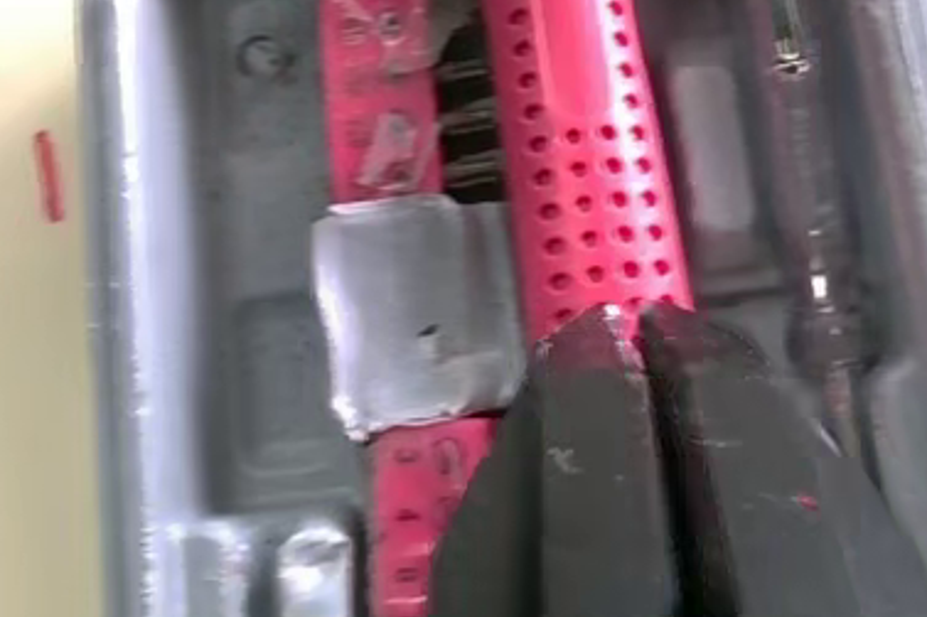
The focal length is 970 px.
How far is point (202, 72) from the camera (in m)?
0.147
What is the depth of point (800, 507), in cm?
6.4
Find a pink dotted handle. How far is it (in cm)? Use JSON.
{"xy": [569, 67], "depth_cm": 11.9}
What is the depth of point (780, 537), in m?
0.062
